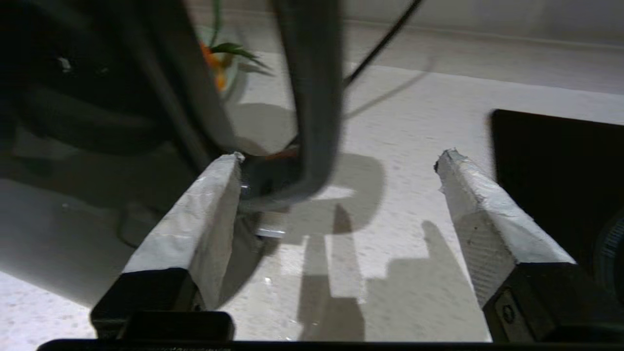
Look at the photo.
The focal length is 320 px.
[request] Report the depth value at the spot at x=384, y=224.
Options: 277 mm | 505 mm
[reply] 277 mm
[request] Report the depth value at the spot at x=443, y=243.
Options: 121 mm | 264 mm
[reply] 264 mm
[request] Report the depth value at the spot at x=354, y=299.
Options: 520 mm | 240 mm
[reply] 240 mm
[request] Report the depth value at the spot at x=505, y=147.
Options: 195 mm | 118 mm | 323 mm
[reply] 323 mm
